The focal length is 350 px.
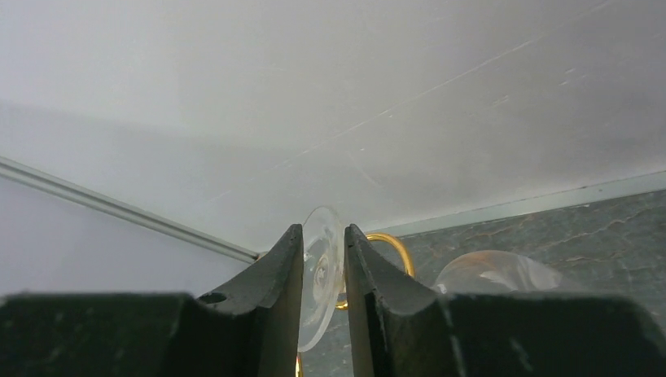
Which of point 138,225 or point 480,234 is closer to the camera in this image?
point 480,234

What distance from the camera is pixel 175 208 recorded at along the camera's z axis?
30.14 inches

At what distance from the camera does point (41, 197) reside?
2.285 feet

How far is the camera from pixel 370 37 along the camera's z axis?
0.301 meters

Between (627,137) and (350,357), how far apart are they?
1.554ft

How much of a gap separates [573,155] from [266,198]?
45.9 cm

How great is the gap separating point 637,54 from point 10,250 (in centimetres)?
95.2

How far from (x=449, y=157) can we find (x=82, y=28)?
1.381ft

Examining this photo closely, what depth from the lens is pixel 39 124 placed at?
522 mm

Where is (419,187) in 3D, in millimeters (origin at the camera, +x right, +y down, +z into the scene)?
(125, -1, 511)

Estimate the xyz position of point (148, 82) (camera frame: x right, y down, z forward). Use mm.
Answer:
(-213, -122, 401)

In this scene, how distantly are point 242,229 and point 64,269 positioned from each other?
361mm

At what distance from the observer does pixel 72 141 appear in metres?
0.553

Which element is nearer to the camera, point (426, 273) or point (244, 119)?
point (244, 119)

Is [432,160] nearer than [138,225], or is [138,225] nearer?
[432,160]

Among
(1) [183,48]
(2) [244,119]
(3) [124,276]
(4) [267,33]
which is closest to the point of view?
(4) [267,33]

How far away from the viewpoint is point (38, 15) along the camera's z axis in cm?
33.8

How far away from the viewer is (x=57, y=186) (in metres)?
0.706

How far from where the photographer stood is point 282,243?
12.0 centimetres

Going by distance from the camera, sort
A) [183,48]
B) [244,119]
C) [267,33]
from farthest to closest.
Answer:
[244,119]
[183,48]
[267,33]

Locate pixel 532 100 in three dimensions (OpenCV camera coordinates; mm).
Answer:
(187, -83, 332)

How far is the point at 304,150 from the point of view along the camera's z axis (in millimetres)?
476

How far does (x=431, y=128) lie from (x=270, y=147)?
21.6 cm
